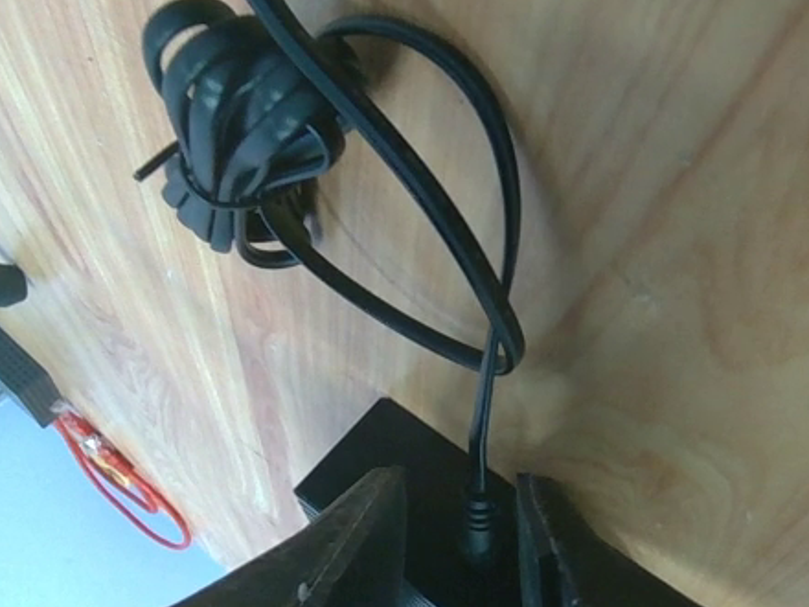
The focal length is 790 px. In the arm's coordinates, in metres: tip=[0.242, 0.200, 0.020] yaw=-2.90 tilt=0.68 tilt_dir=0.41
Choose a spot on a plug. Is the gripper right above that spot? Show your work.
Plug: at (477, 534)
Spot straight below the gripper: (466, 486)
Gap right in the image ≈ 0.008 m
Gap up in the image ≈ -0.003 m
Image right, in the arm's axes = (cos(yaw), sin(yaw)) = (cos(-2.90), sin(-2.90)) = (-0.971, -0.239)
Image up, in the arm's axes = (-sin(yaw), cos(yaw)) = (0.239, -0.971)
Move = gap right * image right + gap up * image up = 0.008 * (-0.971, -0.239) + (-0.003) * (0.239, -0.971) = (-0.008, 0.001) m
New position = tip + move = (0.242, 0.200) + (-0.008, 0.001) = (0.234, 0.201) m
Length of the move = sqrt((-0.008)^2 + 0.001^2) = 0.008 m
Lined up (within 0.02 m)? 0.008 < 0.02, so yes
